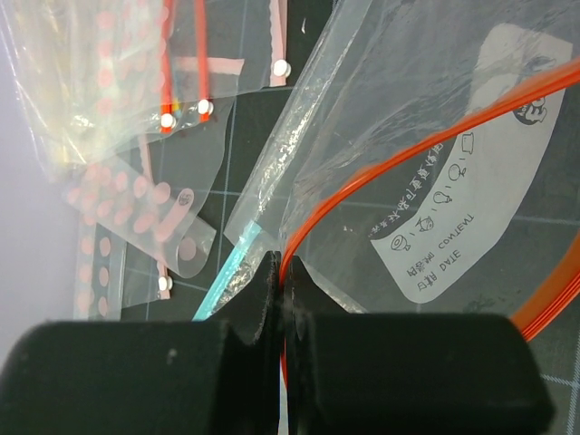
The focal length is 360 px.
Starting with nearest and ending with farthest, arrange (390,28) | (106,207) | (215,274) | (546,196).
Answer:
(546,196)
(390,28)
(215,274)
(106,207)

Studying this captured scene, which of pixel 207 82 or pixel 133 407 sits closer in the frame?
pixel 133 407

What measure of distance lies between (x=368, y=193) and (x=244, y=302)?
0.23 m

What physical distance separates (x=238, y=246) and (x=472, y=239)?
21.7cm

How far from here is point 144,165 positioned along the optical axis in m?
0.44

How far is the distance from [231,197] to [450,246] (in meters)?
0.22

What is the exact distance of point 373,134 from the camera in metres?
0.31

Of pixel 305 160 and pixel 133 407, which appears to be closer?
pixel 133 407

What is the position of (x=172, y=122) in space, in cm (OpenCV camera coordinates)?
(-13.5, -11.1, 40.6)

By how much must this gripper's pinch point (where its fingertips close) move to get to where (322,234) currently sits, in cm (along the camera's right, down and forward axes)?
(3.2, -0.5, 17.7)

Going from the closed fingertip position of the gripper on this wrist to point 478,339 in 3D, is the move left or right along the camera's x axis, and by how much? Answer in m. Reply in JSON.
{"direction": "right", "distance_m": 0.021}

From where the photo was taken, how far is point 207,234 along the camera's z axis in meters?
0.38

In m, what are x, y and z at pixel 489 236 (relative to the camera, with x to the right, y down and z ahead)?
(0.148, 0.012, 0.262)

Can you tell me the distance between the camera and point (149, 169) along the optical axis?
0.43m

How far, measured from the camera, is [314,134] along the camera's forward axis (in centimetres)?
33.2

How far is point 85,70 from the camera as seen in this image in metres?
0.48

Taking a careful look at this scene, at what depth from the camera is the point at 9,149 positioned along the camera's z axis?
0.44m

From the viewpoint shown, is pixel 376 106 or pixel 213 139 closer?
pixel 376 106

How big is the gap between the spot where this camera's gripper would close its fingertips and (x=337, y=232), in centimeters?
17.6

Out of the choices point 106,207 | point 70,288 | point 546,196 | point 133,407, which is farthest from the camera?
point 70,288

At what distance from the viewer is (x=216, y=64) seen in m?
0.39

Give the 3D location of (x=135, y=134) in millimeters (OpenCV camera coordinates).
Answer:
(-194, -106, 443)

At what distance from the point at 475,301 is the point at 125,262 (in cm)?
39.7

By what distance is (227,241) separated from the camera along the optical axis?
377 millimetres

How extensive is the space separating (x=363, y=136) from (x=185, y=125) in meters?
0.21

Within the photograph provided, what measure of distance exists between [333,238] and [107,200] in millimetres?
310

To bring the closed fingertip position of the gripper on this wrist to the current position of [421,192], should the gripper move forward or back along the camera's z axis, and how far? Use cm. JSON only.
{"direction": "forward", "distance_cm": 13.7}
